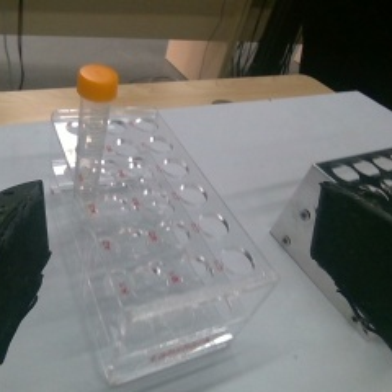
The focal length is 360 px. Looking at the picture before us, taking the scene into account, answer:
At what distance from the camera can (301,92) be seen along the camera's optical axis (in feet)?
1.996

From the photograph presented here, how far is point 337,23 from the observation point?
1.328 m

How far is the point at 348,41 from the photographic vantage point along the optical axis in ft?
4.273

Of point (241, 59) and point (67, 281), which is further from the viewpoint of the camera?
point (241, 59)

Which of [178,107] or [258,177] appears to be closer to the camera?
[258,177]

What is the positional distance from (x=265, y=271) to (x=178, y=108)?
0.952ft

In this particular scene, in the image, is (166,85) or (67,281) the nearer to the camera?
(67,281)

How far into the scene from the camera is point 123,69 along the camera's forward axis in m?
2.048

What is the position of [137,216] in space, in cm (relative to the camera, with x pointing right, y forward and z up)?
(-3.1, 18.3, -1.1)

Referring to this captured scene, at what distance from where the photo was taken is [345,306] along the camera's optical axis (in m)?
0.261

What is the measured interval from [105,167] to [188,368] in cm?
12.5

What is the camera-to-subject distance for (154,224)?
183mm

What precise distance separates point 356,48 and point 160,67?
122.3cm

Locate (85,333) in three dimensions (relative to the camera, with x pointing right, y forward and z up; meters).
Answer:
(-0.064, 0.198, -0.080)

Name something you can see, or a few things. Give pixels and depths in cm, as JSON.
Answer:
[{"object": "orange-capped tube", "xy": [95, 123], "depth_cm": 18.5}]

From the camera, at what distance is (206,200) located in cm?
20.6

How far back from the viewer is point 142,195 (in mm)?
195

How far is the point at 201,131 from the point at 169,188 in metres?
0.205
